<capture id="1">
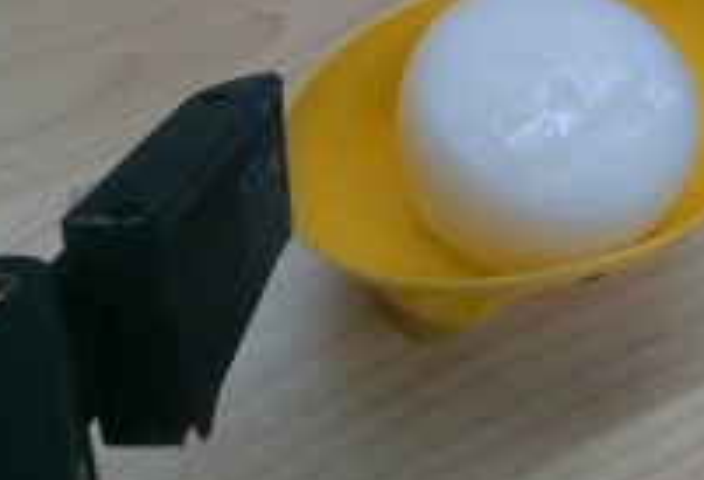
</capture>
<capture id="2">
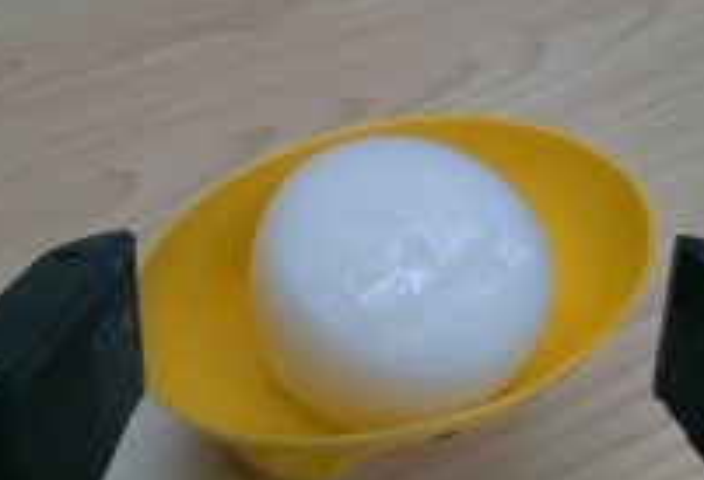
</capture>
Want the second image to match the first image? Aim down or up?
down
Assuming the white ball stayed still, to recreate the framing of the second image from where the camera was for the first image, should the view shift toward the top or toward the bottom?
toward the top
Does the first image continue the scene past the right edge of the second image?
no
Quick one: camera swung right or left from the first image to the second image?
right
